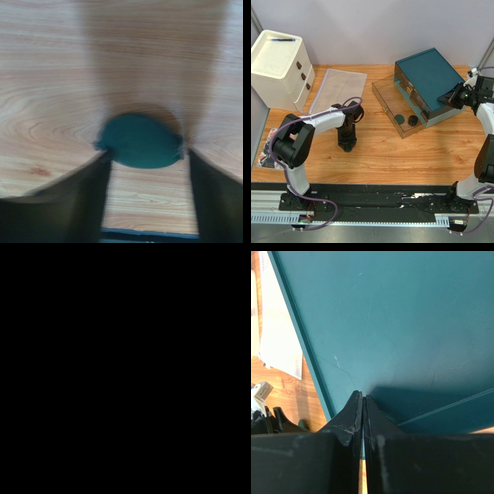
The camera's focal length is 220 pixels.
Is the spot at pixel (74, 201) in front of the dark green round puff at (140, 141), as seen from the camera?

yes

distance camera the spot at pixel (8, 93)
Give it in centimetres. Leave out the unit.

13.1

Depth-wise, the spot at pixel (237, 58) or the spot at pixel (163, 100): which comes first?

spot at pixel (237, 58)

